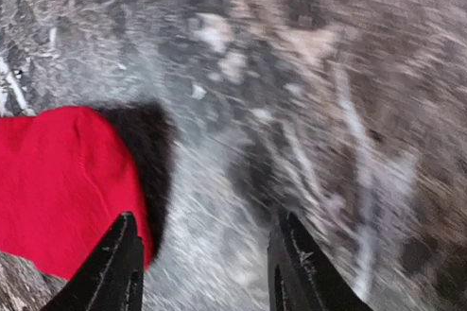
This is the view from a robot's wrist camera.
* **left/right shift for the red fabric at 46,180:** Left by 7.4 centimeters
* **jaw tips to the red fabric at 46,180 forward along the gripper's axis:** 4.4 centimeters
